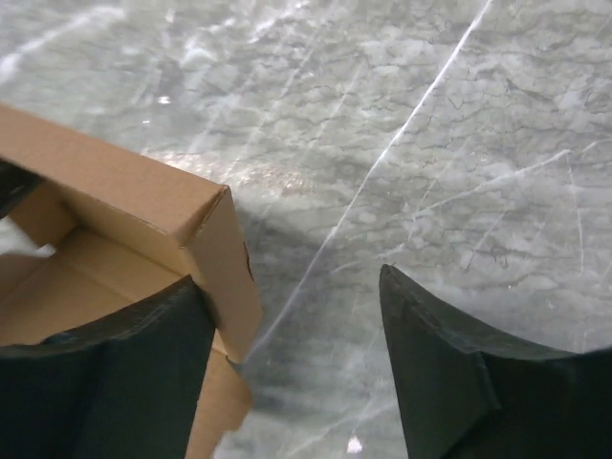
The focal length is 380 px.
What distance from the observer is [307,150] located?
9.06 inches

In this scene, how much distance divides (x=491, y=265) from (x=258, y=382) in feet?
0.50

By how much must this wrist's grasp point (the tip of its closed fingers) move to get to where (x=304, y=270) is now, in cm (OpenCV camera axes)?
(0.0, 0.7, 7.8)

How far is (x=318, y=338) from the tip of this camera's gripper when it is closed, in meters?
0.09

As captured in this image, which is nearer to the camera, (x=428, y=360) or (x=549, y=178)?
(x=428, y=360)

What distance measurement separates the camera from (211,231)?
0.12 m

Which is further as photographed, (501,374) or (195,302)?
(195,302)

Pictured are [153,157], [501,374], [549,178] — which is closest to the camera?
[501,374]

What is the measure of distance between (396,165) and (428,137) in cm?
2.5

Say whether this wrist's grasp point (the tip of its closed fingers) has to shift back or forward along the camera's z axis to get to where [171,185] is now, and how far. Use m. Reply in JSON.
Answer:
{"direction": "back", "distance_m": 0.032}

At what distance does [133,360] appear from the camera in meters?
0.08

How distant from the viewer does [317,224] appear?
227 mm

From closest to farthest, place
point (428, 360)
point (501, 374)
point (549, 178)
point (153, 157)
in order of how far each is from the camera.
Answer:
point (501, 374)
point (428, 360)
point (549, 178)
point (153, 157)

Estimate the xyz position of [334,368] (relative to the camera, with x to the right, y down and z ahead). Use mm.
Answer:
(13, 84, 222)

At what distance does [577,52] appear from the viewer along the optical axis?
0.21 metres

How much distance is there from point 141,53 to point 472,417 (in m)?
0.28

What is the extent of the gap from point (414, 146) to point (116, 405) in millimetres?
197

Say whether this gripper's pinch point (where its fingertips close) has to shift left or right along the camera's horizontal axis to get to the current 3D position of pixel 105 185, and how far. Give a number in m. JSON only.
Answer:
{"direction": "left", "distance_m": 0.059}

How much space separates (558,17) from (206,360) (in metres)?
0.26

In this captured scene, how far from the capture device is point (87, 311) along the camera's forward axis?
0.18m

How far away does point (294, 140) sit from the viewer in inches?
9.12

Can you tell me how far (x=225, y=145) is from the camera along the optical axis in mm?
237

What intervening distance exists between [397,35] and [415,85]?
0.108 feet

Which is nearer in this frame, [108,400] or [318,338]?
[108,400]

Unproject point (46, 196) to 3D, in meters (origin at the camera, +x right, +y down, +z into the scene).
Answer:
(-0.138, -0.016, 0.193)

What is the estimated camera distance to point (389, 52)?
22.6 cm

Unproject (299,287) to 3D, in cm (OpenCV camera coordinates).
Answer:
(-0.8, 3.6, 22.7)
